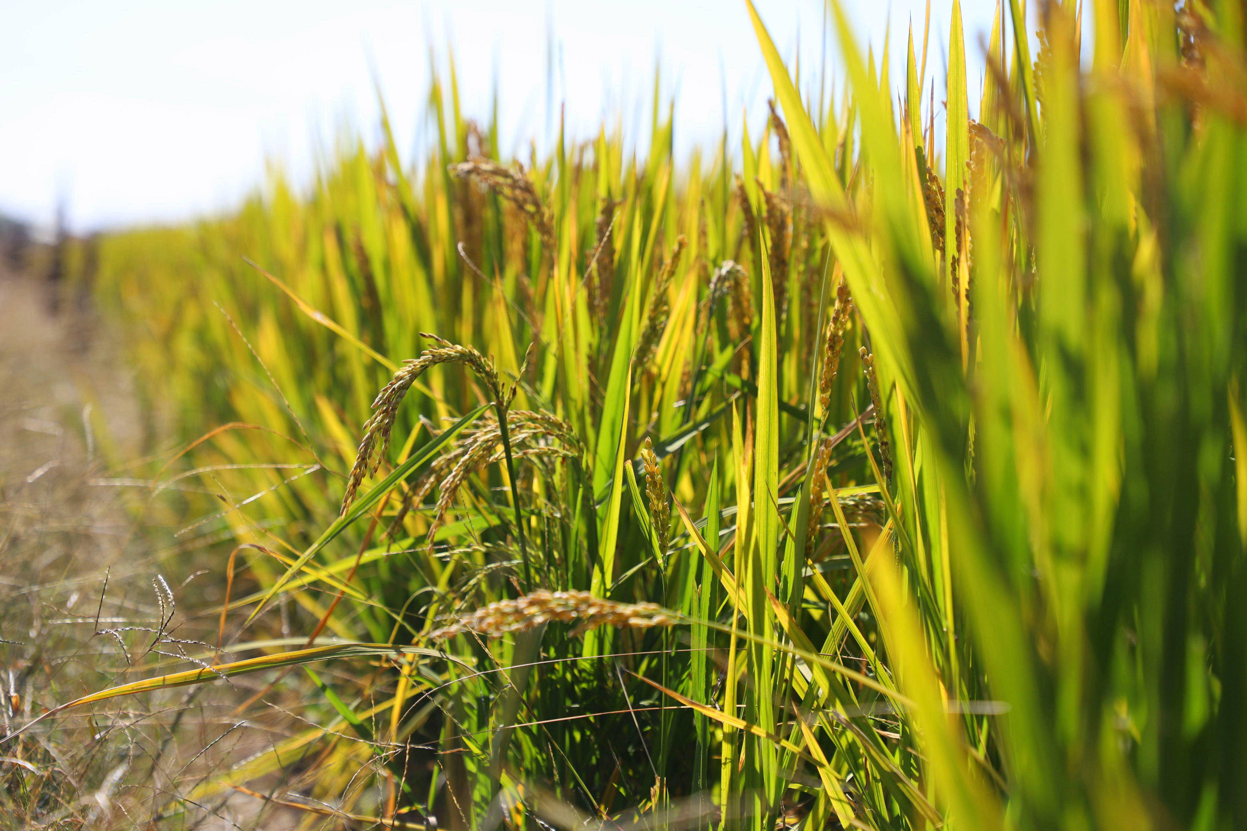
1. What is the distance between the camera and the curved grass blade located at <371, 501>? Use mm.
598
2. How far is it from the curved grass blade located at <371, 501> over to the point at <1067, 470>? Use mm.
460
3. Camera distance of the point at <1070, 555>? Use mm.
343
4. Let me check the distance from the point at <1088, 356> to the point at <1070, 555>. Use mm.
87
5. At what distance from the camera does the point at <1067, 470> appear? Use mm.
350
